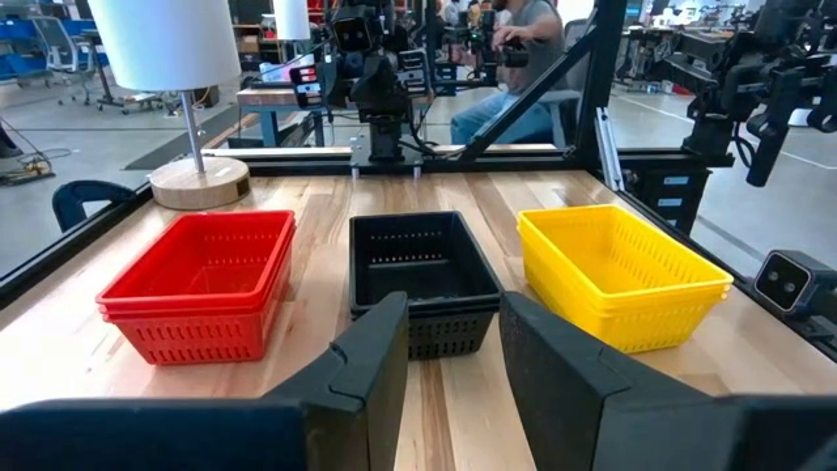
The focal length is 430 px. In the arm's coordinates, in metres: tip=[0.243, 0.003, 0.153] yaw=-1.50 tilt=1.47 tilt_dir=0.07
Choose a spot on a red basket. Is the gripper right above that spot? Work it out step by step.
Red basket: pixel (190, 302)
Where the gripper would land: below the picture
Offset right in the picture ~ -0.178 m
Offset up in the picture ~ 0.164 m
Picture right, in the arm's axes = (cos(yaw), sin(yaw)) = (cos(-1.50), sin(-1.50)) = (0.071, -0.997)
Picture up, in the arm's axes = (-sin(yaw), cos(yaw)) = (0.997, 0.071)
Move = offset right * picture right + offset up * picture up = -0.178 * (0.071, -0.997) + 0.164 * (0.997, 0.071) = (0.151, 0.189) m
Goal = tip + move = (0.243, 0.003) + (0.151, 0.189) = (0.394, 0.192) m
Distance to move = sqrt(0.151**2 + 0.189**2) = 0.242 m
Lined up (within 0.02 m)? 0.242 >= 0.02, so no
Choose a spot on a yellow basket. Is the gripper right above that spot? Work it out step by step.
Yellow basket: pixel (599, 267)
Where the gripper would land: below the picture
Offset right in the picture ~ 0.188 m
Offset up in the picture ~ 0.318 m
Picture right, in the arm's axes = (cos(yaw), sin(yaw)) = (cos(-1.50), sin(-1.50)) = (0.071, -0.997)
Picture up, in the arm's axes = (-sin(yaw), cos(yaw)) = (0.997, 0.071)
Move = offset right * picture right + offset up * picture up = 0.188 * (0.071, -0.997) + 0.318 * (0.997, 0.071) = (0.330, -0.165) m
Goal = tip + move = (0.243, 0.003) + (0.330, -0.165) = (0.573, -0.162) m
Distance to move = sqrt(0.330**2 + (-0.165)**2) = 0.369 m
Lined up (within 0.02 m)? 0.369 >= 0.02, so no
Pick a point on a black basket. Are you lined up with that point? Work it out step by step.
Black basket: pixel (416, 255)
Where the gripper would land: below the picture
Offset right in the picture ~ -0.016 m
Offset up in the picture ~ 0.332 m
Picture right, in the arm's axes = (cos(yaw), sin(yaw)) = (cos(-1.50), sin(-1.50)) = (0.071, -0.997)
Picture up, in the arm's axes = (-sin(yaw), cos(yaw)) = (0.997, 0.071)
Move = offset right * picture right + offset up * picture up = -0.016 * (0.071, -0.997) + 0.332 * (0.997, 0.071) = (0.330, 0.040) m
Goal = tip + move = (0.243, 0.003) + (0.330, 0.040) = (0.573, 0.043) m
Distance to move = sqrt(0.330**2 + 0.040**2) = 0.332 m
Lined up (within 0.02 m)? 0.332 >= 0.02, so no
